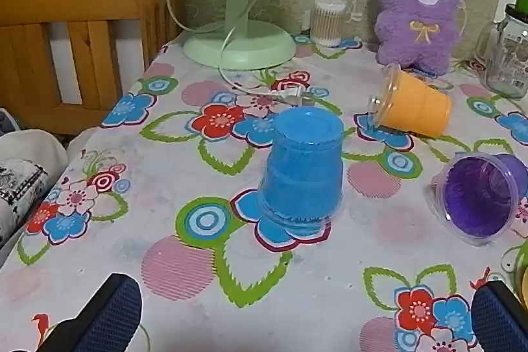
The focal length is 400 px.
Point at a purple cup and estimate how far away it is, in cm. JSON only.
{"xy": [483, 194], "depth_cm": 35.9}
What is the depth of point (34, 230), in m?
0.279
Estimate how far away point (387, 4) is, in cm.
57.5
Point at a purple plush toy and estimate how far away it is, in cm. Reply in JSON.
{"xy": [420, 9], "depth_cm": 54.8}
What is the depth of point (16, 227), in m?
0.421
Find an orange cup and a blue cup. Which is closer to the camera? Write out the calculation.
Orange cup: at (412, 103), depth: about 41.3 cm
Blue cup: at (303, 169), depth: about 29.5 cm
Depths: 29.5 < 41.3
Answer: blue cup
